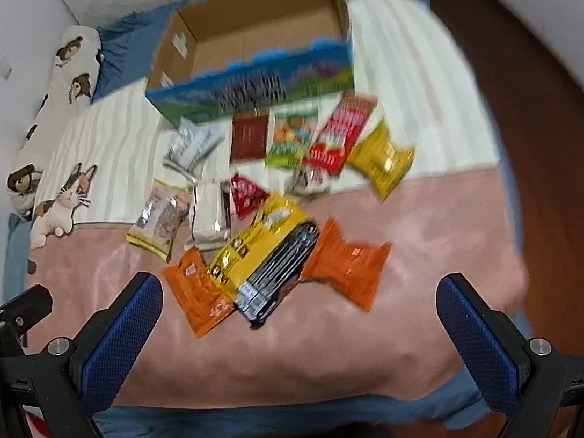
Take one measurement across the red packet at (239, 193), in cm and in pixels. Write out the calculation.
Real span ≈ 5.7 cm
Opposite edges: (230, 185), (257, 208)
Apparent span = √((257 − 230)² + (208 − 185)²) = 35 px
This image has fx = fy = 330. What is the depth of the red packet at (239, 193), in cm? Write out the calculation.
Distance = focal length × real span ÷ apparent span = 330 × 5.7 ÷ 35 = 53.7 cm
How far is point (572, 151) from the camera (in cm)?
113.4
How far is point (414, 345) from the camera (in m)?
0.386
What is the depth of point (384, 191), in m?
0.463
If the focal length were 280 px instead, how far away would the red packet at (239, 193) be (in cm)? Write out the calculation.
Distance = focal length × real span ÷ apparent span = 280 × 5.7 ÷ 35 = 45.6 cm
